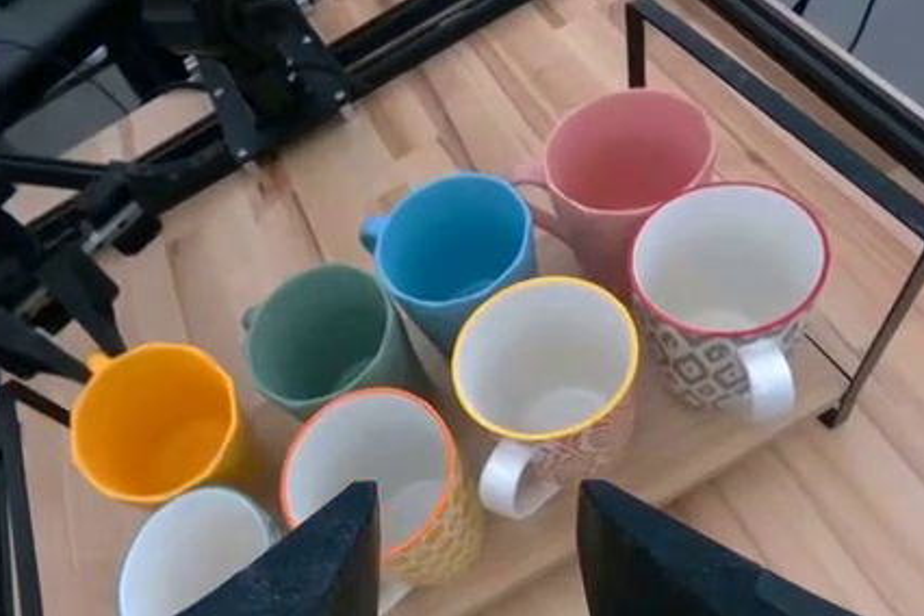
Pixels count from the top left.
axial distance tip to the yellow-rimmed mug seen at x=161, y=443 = 11.2 in
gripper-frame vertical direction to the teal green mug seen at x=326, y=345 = down
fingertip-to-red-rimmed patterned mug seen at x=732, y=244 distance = 11.0 in
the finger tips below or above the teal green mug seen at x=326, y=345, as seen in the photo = below
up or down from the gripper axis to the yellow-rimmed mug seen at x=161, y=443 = down
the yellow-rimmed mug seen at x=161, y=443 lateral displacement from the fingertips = left by 6.6 in
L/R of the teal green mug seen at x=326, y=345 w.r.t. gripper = left
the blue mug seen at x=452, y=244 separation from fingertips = 13.5 in
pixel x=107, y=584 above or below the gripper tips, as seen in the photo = below
